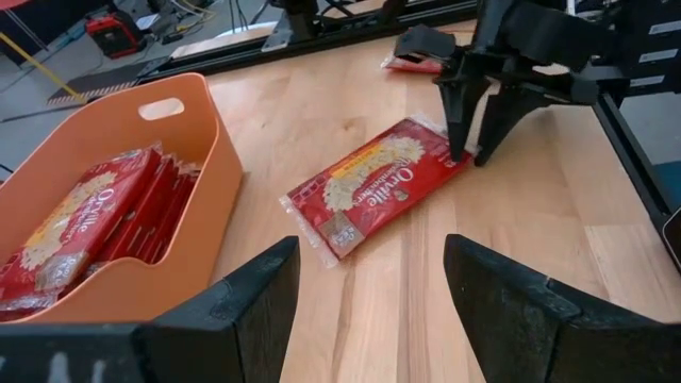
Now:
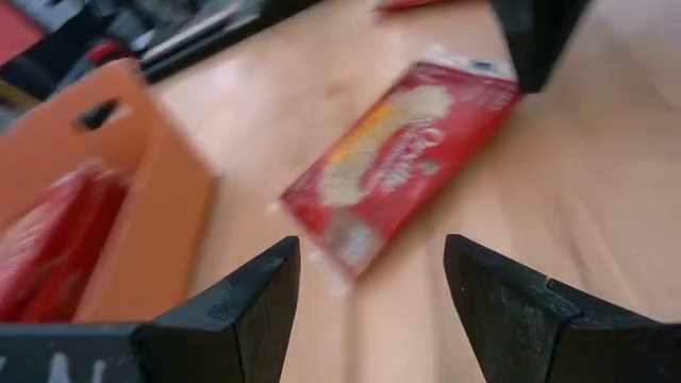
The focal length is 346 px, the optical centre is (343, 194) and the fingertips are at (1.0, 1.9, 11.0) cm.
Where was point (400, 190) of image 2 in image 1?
[379, 207]
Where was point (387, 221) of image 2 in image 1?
[367, 225]
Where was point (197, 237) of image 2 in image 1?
[226, 218]
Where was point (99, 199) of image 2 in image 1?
[158, 176]
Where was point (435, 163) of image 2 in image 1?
[404, 193]
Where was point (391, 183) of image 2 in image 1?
[374, 200]
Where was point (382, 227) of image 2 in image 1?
[363, 228]
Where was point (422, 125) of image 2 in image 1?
[401, 165]
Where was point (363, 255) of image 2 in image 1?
[347, 245]
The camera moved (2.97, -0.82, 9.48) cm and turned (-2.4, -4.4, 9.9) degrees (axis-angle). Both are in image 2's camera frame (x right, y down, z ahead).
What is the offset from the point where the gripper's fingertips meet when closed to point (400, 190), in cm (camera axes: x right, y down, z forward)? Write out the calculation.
Same point in image 1: (379, 207)
Lens distortion: small
Corrected for the turn = (379, 207) rotated by (2.4, 4.4, -9.9) degrees = (406, 184)
Parallax in x = 406 - 400 = 6 px, too small to triangulate
Depth: about 20.0 cm
Right of the camera = (x - centre x) * depth / focal length = (400 - 343) * 20.0 / 346 = 3.3 cm
Down from the camera = (y - centre y) * depth / focal length = (190 - 194) * 20.0 / 346 = -0.2 cm
Offset = (right, down, depth) - fingertips = (3.3, -0.2, 20.0) - (1.0, 1.9, 11.0) = (2.3, -2.1, 9.0) cm
Is that point where the fingertips would close? no
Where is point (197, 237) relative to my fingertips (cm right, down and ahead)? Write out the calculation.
Same point in image 1: (226, 218)
Lens distortion: small
Corrected for the turn = (226, 218) rotated by (2.4, 4.4, -9.9) degrees = (260, 220)
Parallax in x = 260 - 197 = 63 px
Pixels from centre = 260 - 343 = -83 px
Depth = (focal length * move right - pixels from centre * move ahead) / parallax = (346 * 2.97 - (-83) * 9.48) / 63 = (1027.62 - (-786.84)) / 63 = 1814.46 / 63 = 28.8 cm
Right of the camera = (x - centre x) * depth / focal length = (197 - 343) * 28.8 / 346 = -12.2 cm
Down from the camera = (y - centre y) * depth / focal length = (237 - 194) * 28.8 / 346 = 3.6 cm
Offset = (right, down, depth) - fingertips = (-12.2, 3.6, 28.8) - (1.0, 1.9, 11.0) = (-13.2, 1.7, 17.8) cm
Is that point where the fingertips would close? no
